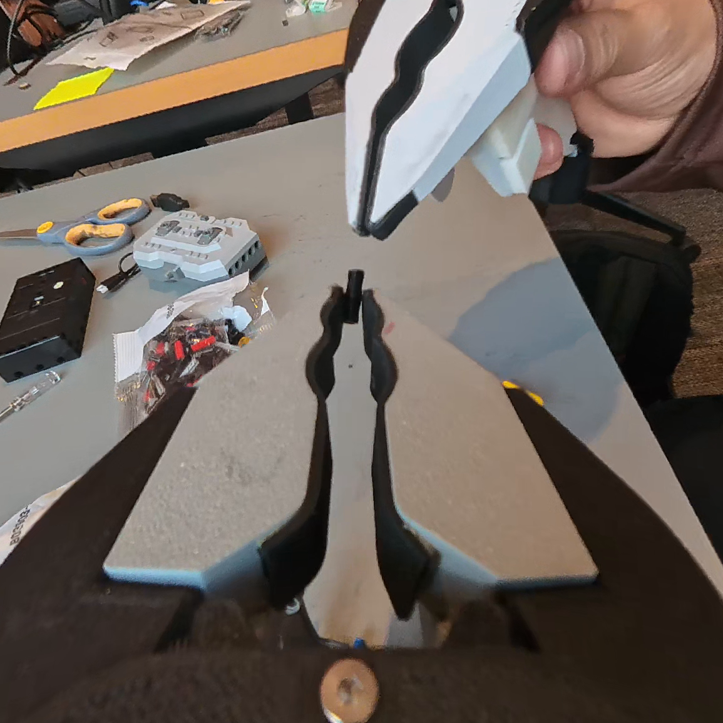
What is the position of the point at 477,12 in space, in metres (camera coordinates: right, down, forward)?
(0.034, -0.103, 0.144)

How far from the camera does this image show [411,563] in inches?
2.84

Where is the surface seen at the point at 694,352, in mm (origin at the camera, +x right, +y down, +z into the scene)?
(680, -21, 1038)

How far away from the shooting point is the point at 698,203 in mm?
1301

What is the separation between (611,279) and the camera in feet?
2.233

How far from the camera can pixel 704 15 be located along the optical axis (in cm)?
19.3

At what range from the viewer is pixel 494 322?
30.7cm

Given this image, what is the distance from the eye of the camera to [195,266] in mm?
361

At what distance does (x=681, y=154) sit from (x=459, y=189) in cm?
19.8

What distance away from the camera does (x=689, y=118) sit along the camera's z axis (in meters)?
0.211

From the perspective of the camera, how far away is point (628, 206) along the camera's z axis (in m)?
1.155

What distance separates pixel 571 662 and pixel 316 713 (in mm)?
29

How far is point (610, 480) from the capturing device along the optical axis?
0.257ft

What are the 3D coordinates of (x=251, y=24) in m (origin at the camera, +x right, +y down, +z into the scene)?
(-0.133, -0.411, 0.592)

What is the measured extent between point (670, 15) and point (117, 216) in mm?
487

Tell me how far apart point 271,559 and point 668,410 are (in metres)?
0.383
